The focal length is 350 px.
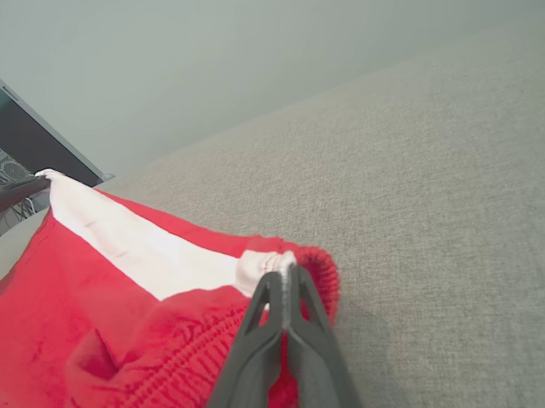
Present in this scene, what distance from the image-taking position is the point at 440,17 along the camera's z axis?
47.0 centimetres

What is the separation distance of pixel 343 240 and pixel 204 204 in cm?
13.0

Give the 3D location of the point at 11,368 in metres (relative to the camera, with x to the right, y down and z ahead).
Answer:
(-0.163, 0.103, 0.210)

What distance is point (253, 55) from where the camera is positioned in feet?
1.861

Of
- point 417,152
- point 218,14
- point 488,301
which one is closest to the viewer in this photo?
point 488,301

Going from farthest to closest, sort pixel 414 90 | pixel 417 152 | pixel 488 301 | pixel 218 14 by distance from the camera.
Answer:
pixel 218 14
pixel 414 90
pixel 417 152
pixel 488 301

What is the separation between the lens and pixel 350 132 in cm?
23.8

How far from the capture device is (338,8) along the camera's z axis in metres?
0.491

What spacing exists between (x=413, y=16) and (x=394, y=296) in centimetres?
47.3

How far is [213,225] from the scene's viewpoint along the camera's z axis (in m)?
0.238

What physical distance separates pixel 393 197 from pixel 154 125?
64.0 centimetres

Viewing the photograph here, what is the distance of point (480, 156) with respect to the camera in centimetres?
16.3

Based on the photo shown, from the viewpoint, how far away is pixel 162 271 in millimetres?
180

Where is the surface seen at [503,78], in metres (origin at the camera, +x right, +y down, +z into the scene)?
(0.133, -0.072, 0.198)

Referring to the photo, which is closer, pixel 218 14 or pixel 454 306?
pixel 454 306

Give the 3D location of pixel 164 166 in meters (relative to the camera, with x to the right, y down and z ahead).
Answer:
(-0.119, -0.041, 0.388)

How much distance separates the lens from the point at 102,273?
21.0cm

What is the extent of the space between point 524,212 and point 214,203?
0.189m

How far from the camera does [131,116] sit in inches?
27.93

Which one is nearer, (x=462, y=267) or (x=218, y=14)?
(x=462, y=267)

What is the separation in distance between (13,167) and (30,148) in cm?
9.9

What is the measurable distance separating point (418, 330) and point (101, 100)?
28.98 inches
